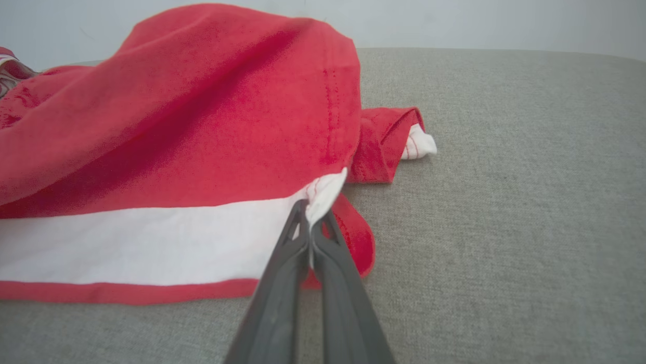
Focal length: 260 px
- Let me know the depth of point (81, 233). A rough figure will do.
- I'd say 5in.
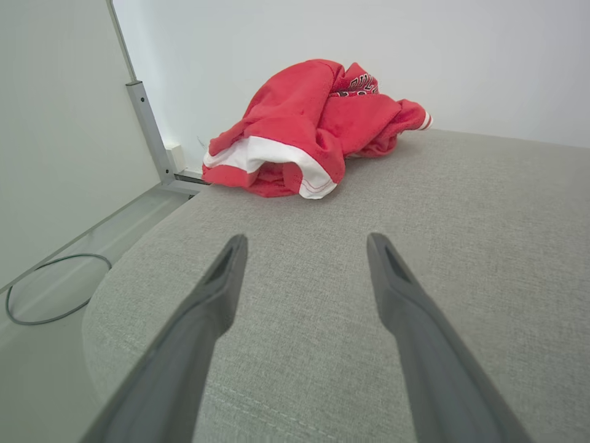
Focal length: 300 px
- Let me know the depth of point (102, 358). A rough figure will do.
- I'd say 9in.
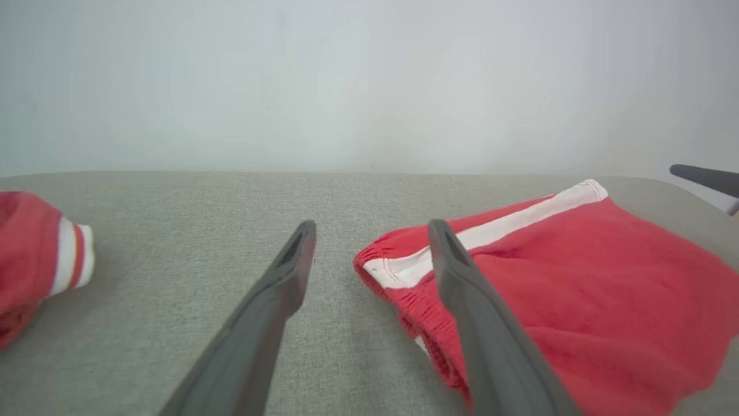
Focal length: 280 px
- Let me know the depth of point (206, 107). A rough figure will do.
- I'd say 15in.
